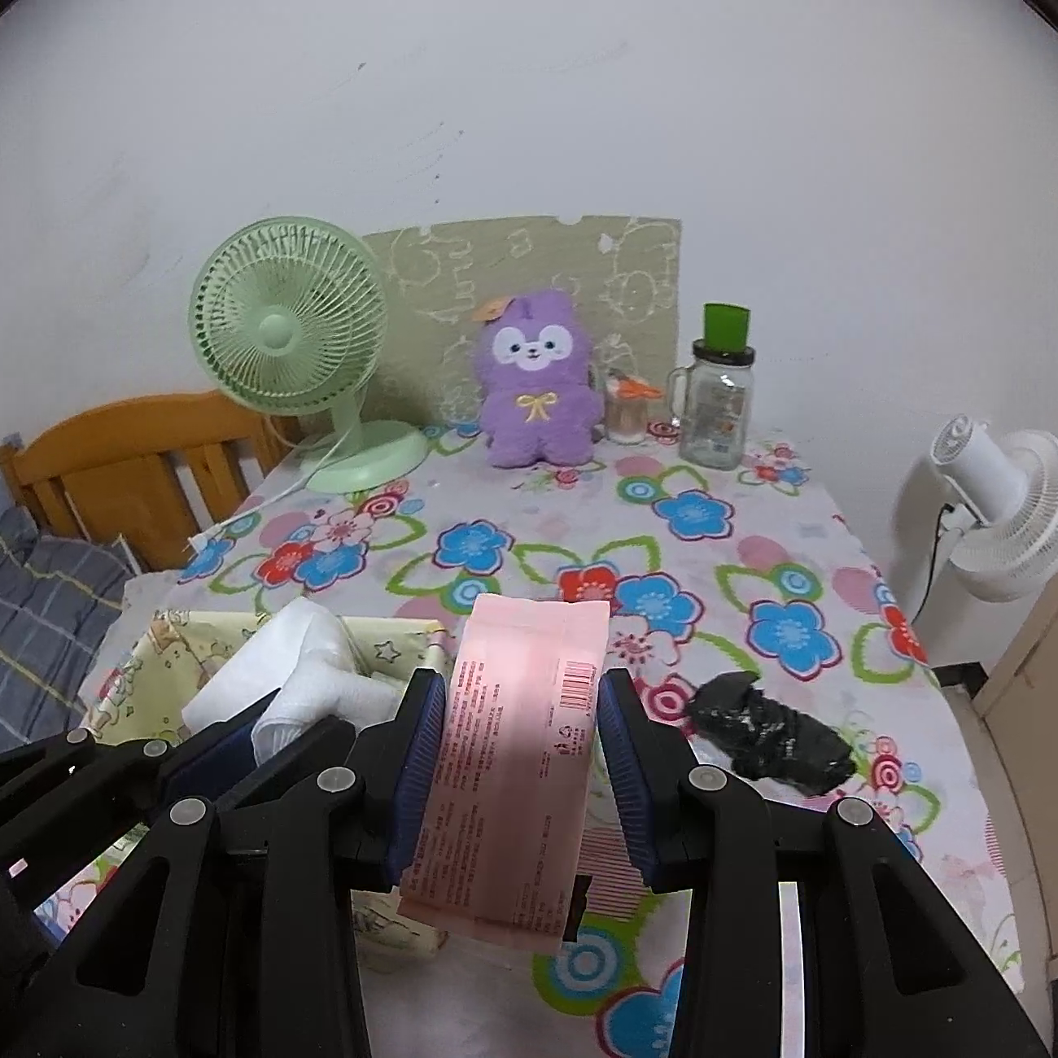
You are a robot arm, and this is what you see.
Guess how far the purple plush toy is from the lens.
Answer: Approximately 21.1 inches
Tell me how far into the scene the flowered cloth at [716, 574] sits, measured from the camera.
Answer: Approximately 16.0 inches
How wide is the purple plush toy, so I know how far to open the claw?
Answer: Approximately 4.8 inches
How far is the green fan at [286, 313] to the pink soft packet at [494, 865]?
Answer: Approximately 18.4 inches
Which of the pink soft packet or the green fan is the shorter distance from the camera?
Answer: The pink soft packet
